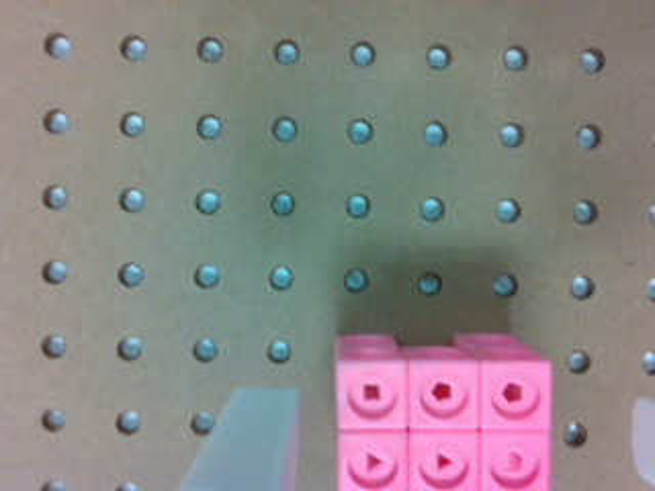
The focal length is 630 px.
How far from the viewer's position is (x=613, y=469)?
21.6cm

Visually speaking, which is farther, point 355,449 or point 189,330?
point 189,330

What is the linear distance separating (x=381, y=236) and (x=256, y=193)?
0.147 feet

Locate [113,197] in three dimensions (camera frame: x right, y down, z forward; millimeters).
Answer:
(-72, -16, 212)

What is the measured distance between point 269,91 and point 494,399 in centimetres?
12.1

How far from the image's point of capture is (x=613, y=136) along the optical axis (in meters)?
0.211

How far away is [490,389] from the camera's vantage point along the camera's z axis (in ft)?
0.577

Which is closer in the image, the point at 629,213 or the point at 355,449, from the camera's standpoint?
the point at 355,449

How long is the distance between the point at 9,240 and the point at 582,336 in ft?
0.643

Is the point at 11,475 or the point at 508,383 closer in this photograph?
the point at 508,383

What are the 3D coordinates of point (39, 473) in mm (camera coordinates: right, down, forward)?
(-99, 79, 216)

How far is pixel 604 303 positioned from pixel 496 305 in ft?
0.119

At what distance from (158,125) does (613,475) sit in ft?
0.639

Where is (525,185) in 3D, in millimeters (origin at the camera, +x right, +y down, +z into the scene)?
(66, -20, 212)

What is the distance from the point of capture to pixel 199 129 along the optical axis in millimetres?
212

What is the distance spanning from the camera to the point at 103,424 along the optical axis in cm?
21.6

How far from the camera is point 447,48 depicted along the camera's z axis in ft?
0.689

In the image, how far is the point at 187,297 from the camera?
213 mm

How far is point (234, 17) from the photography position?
0.209 meters

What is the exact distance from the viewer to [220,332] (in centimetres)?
21.4

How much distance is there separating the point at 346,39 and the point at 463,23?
0.128 feet
